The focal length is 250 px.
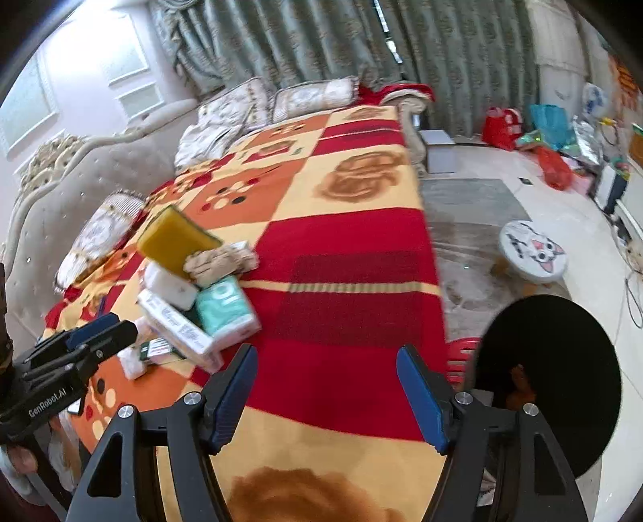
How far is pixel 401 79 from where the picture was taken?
1232 millimetres

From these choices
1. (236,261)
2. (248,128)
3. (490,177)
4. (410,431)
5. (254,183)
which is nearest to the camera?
(410,431)

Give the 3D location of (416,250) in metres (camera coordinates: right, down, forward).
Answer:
(0.104, -0.039, 0.261)

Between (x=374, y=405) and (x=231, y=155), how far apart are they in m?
0.929

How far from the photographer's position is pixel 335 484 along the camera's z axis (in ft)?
0.451

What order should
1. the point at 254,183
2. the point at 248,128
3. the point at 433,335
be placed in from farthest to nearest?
the point at 248,128
the point at 254,183
the point at 433,335

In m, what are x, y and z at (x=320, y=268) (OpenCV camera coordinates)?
(-0.003, -0.019, 0.280)

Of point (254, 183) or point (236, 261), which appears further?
point (254, 183)

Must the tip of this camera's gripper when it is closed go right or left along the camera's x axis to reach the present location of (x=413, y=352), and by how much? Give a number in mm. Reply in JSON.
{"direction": "right", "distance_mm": 41}

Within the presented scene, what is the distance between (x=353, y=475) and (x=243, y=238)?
13.54 inches

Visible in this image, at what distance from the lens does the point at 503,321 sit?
207 millimetres

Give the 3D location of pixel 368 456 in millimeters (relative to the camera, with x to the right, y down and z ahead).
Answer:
(33, 124, 147)

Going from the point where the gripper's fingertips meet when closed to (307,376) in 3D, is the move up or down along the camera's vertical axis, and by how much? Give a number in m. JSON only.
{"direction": "down", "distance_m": 0.041}

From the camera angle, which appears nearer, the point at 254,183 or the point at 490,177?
the point at 254,183

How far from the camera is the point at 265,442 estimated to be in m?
0.170

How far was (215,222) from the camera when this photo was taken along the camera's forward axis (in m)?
0.441

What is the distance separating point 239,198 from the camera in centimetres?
48.2

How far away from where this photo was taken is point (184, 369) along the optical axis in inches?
9.24

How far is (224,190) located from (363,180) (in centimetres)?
35.6

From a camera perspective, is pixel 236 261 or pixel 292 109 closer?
pixel 236 261

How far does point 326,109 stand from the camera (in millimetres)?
1288

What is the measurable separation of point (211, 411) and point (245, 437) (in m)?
0.143

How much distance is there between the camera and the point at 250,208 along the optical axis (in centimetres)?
43.3

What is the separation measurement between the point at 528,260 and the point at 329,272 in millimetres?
670

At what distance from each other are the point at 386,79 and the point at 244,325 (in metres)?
1.882

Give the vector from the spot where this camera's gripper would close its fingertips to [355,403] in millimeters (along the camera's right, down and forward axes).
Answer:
(24, 55, 48)

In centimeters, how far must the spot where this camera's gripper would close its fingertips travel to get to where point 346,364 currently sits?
7.9
